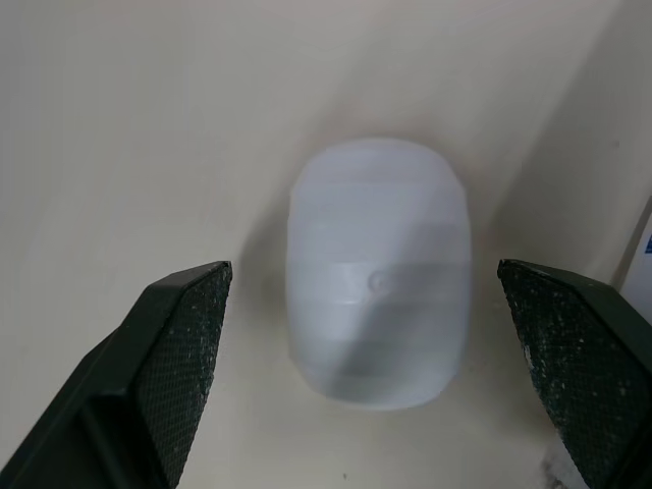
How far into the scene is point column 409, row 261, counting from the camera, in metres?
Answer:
Approximately 0.09 m.
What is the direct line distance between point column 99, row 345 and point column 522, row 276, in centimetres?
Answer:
Approximately 8 cm.
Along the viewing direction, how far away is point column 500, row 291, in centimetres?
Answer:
Approximately 10 cm.
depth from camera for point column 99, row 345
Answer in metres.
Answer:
Approximately 0.06 m.
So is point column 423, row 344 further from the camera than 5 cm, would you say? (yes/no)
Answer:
Yes.
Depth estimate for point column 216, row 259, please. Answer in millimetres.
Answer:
Approximately 110 mm.
